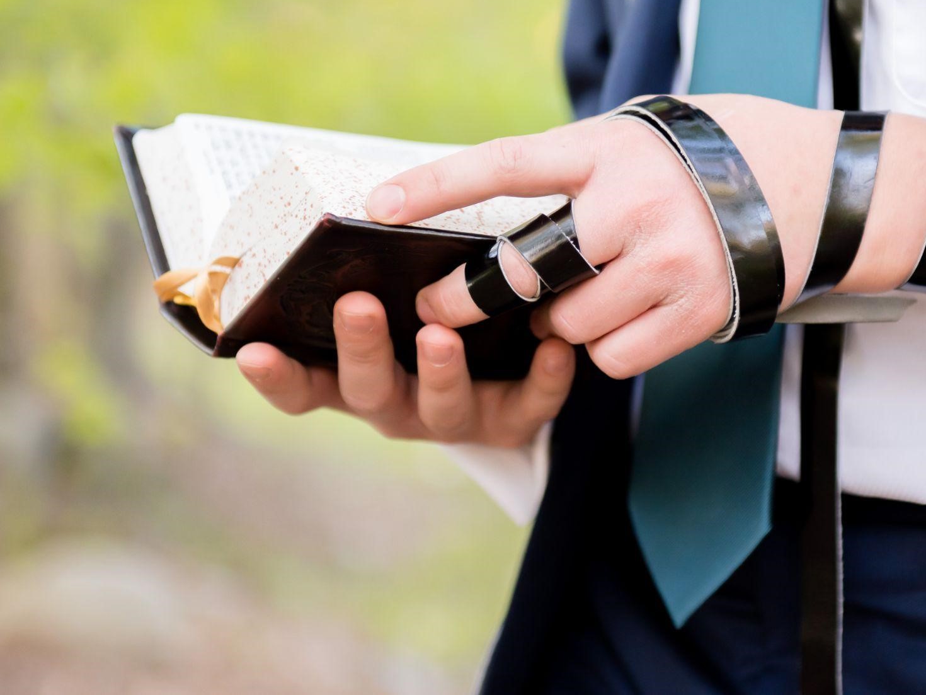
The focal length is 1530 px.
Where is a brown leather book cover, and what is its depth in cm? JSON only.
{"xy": [335, 277], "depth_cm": 70.5}
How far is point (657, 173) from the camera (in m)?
0.69
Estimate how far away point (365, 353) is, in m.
0.76
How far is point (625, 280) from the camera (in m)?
0.69
